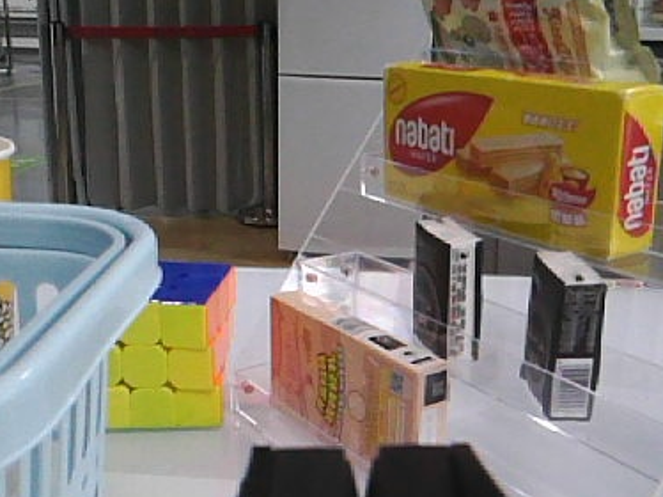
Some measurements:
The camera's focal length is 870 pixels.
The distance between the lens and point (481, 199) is 55.8cm.
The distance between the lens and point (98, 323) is 27.3cm.
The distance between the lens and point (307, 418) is 58.4cm.
